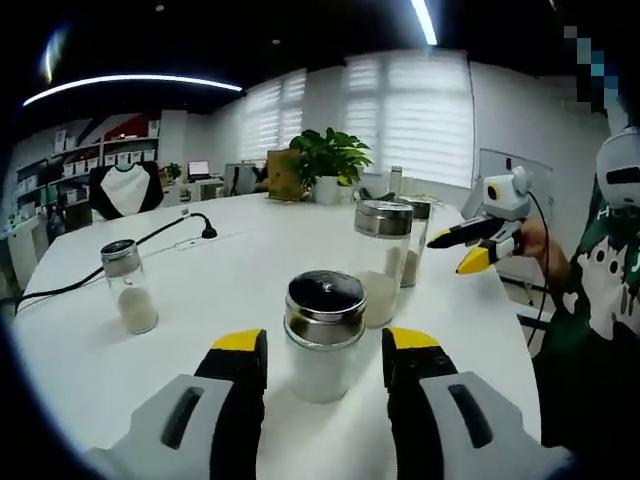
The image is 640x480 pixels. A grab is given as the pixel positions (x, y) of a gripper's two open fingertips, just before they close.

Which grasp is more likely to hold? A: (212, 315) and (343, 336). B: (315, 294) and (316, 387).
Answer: B

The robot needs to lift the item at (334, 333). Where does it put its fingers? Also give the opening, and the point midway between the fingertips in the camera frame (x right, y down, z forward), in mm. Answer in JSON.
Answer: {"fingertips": [[270, 324], [379, 333]], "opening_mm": 65, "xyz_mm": [-1, 55, 115]}

